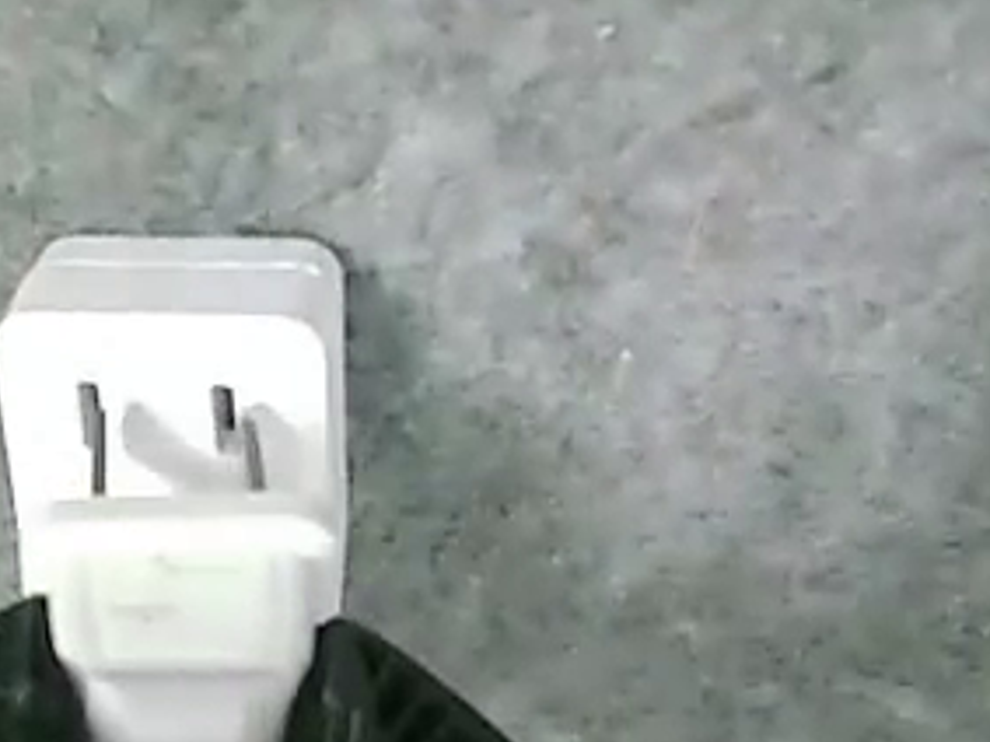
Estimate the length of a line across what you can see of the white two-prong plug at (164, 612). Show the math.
Physical span ≈ 2.1 cm
Edges: (50, 612), (334, 612)
Apparent span = 334 - 50 = 284 px
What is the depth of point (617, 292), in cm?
14.6
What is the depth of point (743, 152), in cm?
13.7
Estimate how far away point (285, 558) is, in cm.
11.5
